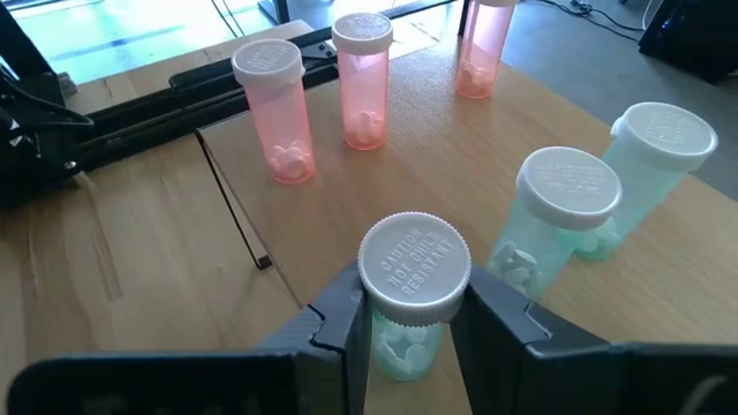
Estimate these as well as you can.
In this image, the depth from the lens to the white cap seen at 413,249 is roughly 0.09 meters.
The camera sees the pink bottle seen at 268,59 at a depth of 0.14 meters.
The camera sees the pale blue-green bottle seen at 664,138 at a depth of 0.11 meters.
